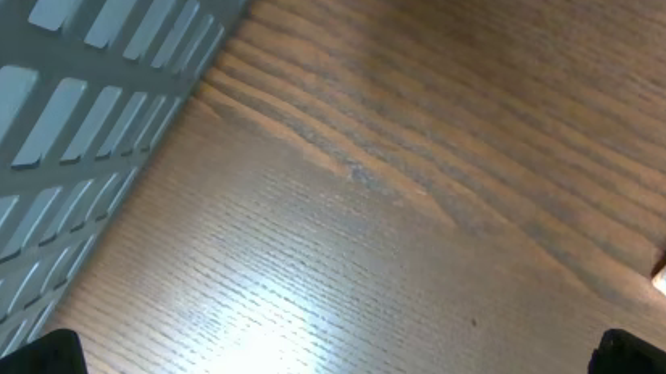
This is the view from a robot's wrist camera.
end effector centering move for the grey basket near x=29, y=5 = Left by 2.6 inches, then up by 2.2 inches.
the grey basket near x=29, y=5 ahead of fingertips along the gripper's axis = 1.9 inches.
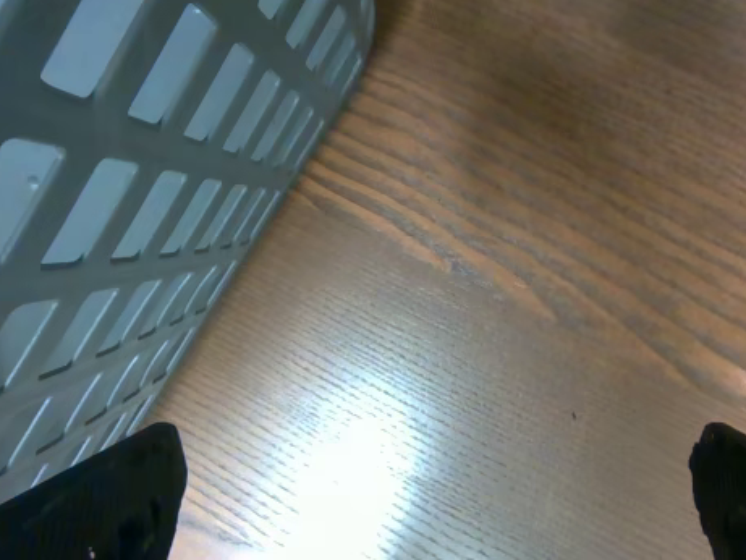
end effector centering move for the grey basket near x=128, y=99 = Left by 2.3 inches, then up by 2.2 inches.
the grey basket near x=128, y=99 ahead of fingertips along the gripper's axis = 1.4 inches.
